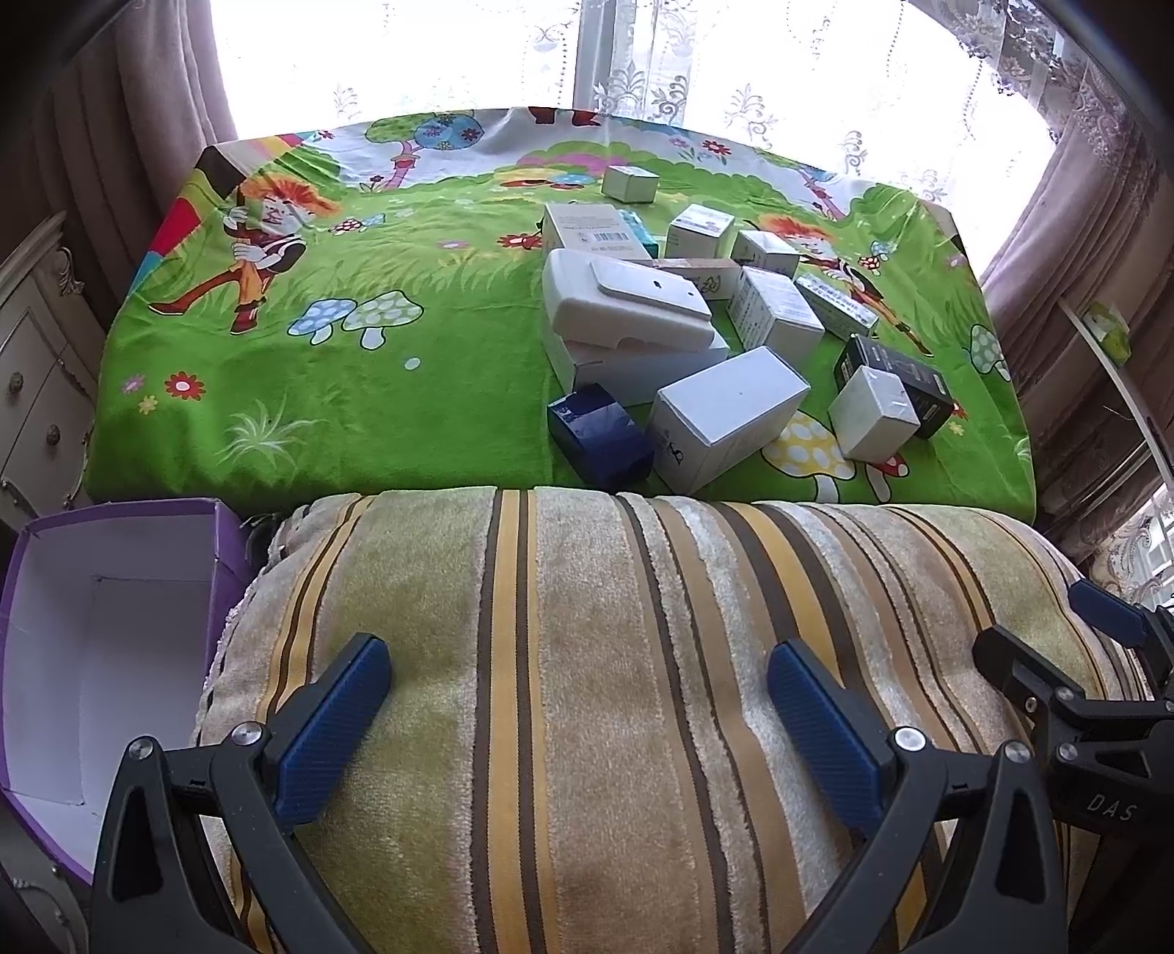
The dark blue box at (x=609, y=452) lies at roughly 0.19 metres from the camera.
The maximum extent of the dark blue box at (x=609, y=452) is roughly 0.05 metres.
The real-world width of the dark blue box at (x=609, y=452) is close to 0.03 metres.
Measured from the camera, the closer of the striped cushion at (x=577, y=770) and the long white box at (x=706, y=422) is the striped cushion.
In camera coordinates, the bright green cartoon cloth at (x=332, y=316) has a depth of 0.27 metres.
